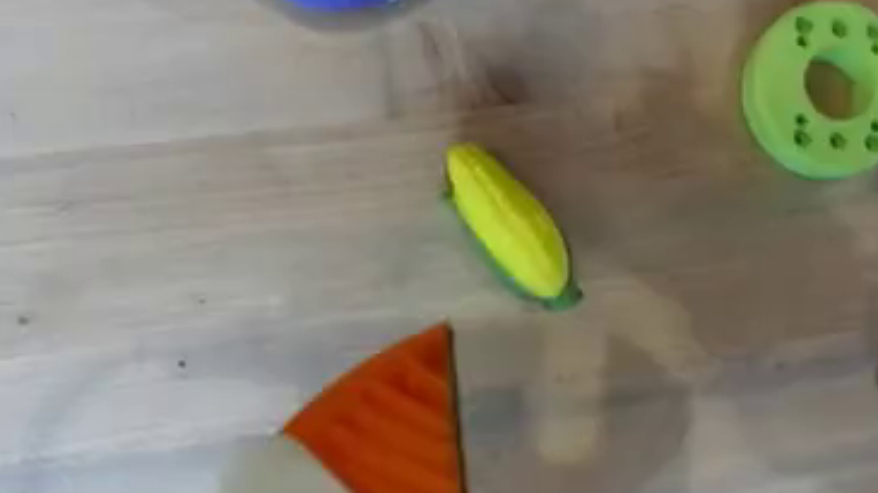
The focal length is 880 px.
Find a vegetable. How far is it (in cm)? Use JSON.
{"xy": [508, 224], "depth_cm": 39.8}
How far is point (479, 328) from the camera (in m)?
0.44
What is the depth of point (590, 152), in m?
0.46
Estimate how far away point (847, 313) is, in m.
0.47
